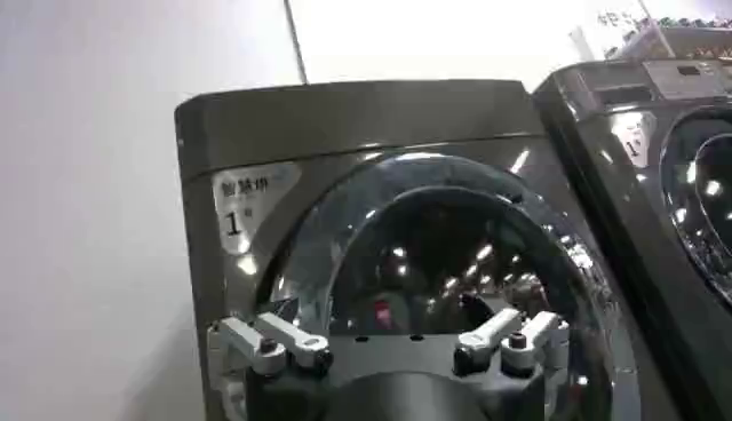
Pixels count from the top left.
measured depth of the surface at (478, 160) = 645 mm
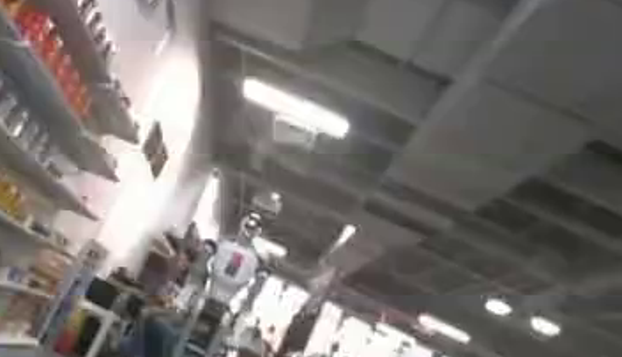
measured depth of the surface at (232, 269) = 3668 mm
